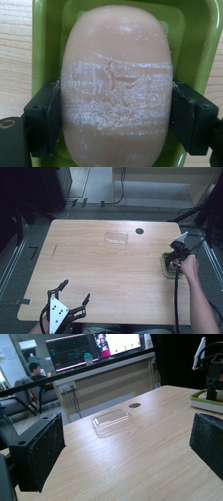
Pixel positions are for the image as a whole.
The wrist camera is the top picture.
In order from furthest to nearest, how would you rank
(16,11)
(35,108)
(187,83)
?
(16,11) → (187,83) → (35,108)

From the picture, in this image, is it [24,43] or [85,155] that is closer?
[85,155]

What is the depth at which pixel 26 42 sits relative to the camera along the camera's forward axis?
0.372 feet

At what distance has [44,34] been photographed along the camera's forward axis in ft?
0.260

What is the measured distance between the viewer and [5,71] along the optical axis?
118 mm

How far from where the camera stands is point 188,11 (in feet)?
0.305

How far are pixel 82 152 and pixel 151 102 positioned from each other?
40 millimetres

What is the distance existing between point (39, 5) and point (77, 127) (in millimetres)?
58

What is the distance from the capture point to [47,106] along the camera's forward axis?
0.210 ft

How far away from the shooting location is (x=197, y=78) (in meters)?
0.083

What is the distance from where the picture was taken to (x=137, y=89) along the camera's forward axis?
2.83 inches

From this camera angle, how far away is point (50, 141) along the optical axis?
6.7cm

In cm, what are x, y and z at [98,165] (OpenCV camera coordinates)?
(-0.6, 3.8, 7.7)

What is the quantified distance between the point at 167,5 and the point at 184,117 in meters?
0.068

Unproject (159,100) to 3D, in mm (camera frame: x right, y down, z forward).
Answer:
(21, 8, 76)
